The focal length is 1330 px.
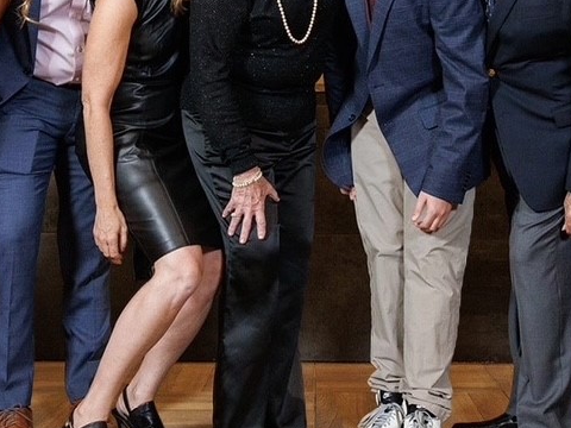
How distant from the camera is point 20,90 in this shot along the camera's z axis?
10.2 feet

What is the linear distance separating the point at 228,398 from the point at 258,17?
817 mm

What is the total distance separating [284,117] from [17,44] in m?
0.66

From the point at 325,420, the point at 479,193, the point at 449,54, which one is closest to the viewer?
the point at 449,54

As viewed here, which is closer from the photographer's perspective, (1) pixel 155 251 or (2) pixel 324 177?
(1) pixel 155 251

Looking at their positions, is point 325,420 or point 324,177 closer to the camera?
point 325,420

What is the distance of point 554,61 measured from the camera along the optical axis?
2744 mm

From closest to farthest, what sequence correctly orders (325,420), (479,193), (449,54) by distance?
(449,54), (325,420), (479,193)

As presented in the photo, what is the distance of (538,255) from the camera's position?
9.17ft

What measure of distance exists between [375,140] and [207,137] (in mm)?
380

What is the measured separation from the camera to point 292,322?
3.05m

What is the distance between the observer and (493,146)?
2.97m

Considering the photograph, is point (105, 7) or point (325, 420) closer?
point (105, 7)

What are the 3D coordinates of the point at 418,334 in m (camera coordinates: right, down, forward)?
(0.29, 0.26, 2.91)

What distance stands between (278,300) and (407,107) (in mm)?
530

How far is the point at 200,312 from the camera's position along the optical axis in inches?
119

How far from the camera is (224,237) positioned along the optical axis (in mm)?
2888

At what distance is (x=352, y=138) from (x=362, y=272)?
56.0 inches

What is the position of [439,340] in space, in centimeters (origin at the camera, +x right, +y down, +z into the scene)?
(34, 28, 290)

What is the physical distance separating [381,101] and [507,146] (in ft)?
0.96

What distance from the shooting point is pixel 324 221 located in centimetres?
440

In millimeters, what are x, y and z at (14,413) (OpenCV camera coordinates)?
(-603, 445, 3080)

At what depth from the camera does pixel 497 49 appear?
2.79 meters
